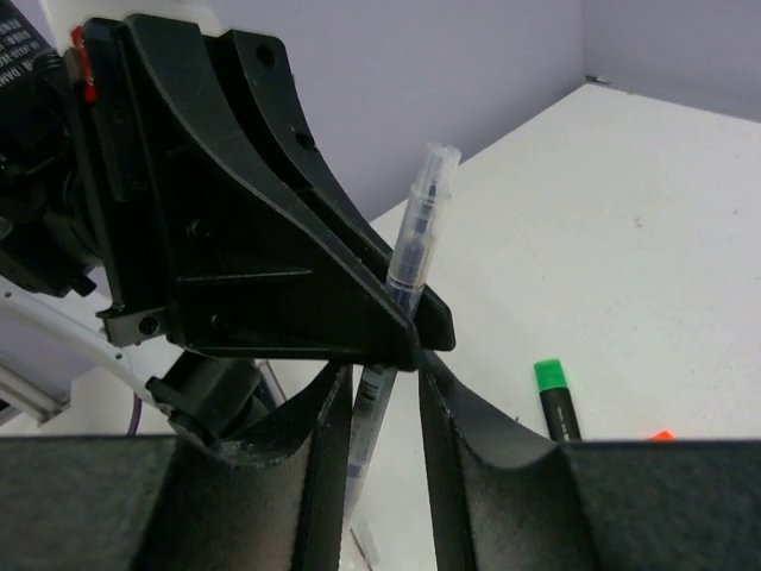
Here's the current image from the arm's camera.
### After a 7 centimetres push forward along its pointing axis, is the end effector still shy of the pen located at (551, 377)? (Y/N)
Y

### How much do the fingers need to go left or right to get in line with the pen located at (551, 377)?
15 centimetres to the right

